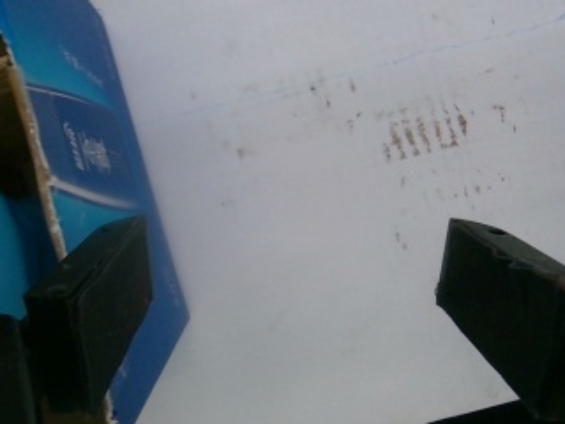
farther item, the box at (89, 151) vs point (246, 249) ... point (246, 249)
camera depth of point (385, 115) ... 31.4 cm
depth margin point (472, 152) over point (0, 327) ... 26.3 cm
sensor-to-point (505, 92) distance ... 32.3 cm
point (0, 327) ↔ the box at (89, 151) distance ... 14.0 cm
